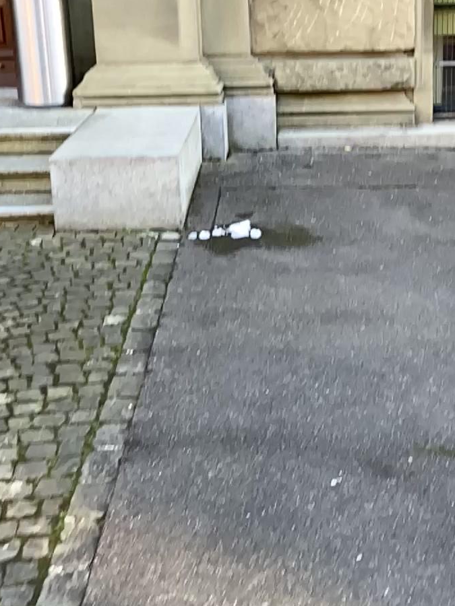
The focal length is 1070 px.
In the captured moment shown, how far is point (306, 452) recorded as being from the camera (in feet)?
11.1

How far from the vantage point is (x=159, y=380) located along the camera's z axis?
3.89 metres

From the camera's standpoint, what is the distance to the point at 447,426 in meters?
3.48

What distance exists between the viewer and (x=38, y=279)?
483 cm

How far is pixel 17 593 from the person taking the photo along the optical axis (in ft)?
9.17

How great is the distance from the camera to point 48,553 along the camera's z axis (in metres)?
2.95

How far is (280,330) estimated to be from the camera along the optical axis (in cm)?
425

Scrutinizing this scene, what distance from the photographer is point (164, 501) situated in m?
3.14

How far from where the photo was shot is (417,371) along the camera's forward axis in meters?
3.86
